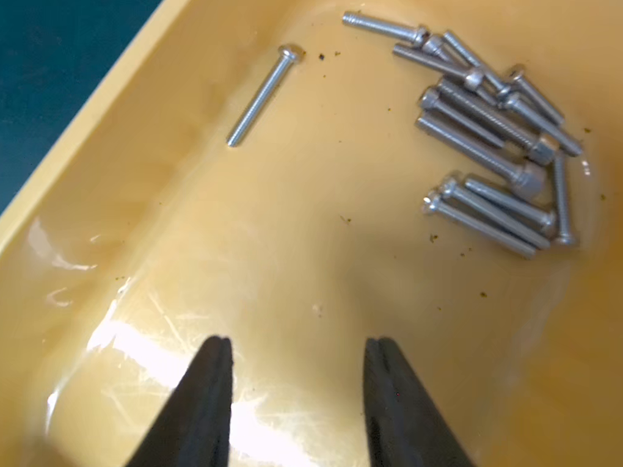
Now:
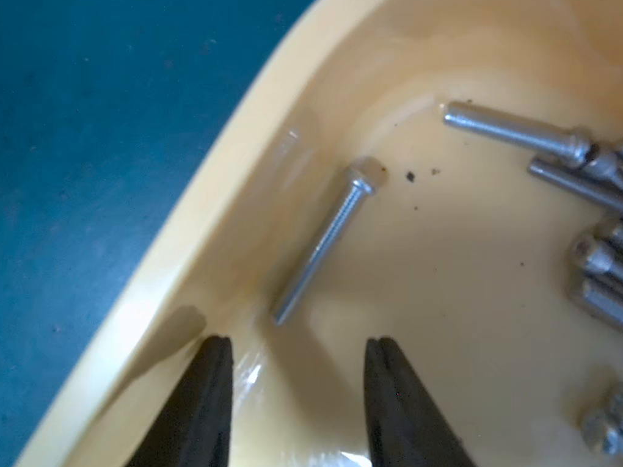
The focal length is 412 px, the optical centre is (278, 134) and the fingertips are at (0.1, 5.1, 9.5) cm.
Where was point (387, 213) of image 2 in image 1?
[305, 79]
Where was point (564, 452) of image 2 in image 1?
[413, 225]
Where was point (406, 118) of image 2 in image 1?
[318, 17]
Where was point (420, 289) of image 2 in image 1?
[326, 125]
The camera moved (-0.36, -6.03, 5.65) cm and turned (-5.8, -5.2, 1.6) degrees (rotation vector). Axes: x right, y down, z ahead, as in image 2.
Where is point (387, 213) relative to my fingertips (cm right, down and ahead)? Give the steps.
Match in image 1: (305, 79)
Lens distortion: small
Corrected for the turn = (305, 79) rotated by (5.8, 5.2, -1.6) degrees = (342, 34)
Shift in y = 34 - 213 = -179 px
Pixels from centre = 34 - 134 = -100 px
Depth = (focal length · move down - pixels from centre · move ahead) / shift = (412 · (-6.03) - (-100) · 5.65) / (-179) = (-2484.36 - (-565)) / (-179) = -1919.36 / (-179) = 10.7 cm
Right of the camera ≈ 2.8 cm
Down from the camera ≈ 1.9 cm
Offset = (right, down, depth) - fingertips = (2.8, 1.9, 10.7) - (0.1, 5.1, 9.5) = (2.7, -3.2, 1.2) cm
Would the fingertips close on that exact spot? no
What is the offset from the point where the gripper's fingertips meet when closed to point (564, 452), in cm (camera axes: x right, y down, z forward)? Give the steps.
Match in image 1: (413, 225)
Lens distortion: small
Corrected for the turn = (413, 225) rotated by (5.8, 5.2, -1.6) degrees = (455, 180)
Shift in y = 180 - 452 = -272 px
Pixels from centre = 180 - 134 = 46 px
Depth = (focal length · move down - pixels from centre · move ahead) / shift = (412 · (-6.03) - 46 · 5.65) / (-272) = (-2484.36 - 259.9) / (-272) = -2744.26 / (-272) = 10.1 cm
Right of the camera ≈ 7.0 cm
Down from the camera ≈ 7.3 cm
Offset = (right, down, depth) - fingertips = (7.0, 7.3, 10.1) - (0.1, 5.1, 9.5) = (6.9, 2.2, 0.6) cm
Would the fingertips close on that exact spot? no
